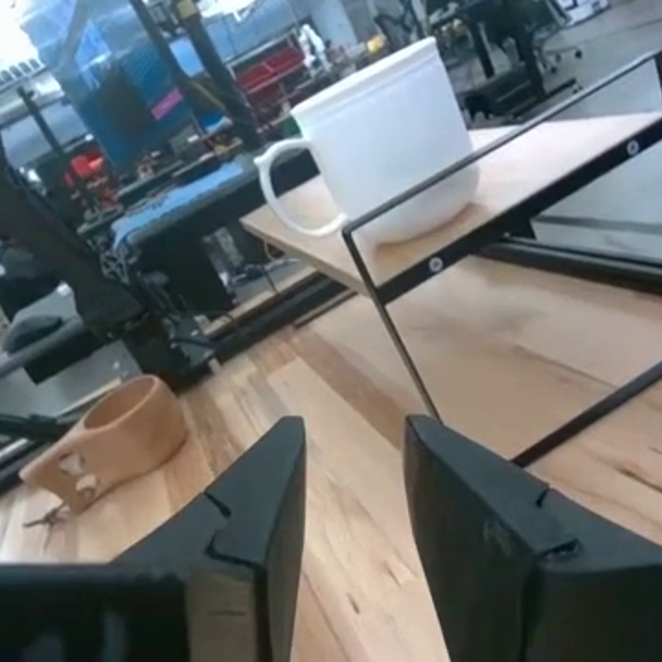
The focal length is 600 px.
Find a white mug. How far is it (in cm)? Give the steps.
Position in the image: (381, 125)
Edge pixels: (331, 87), (394, 195)
Apparent size = sqrt((394 - 331)^2 + (195 - 87)^2) = 125 px
Real size ≈ 6.4 cm
Depth = focal length * real size / apparent size = 600 * 6.4 / 125 = 30.7 cm
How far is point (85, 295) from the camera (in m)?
0.64
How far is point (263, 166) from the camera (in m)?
0.34
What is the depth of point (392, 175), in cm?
31.4
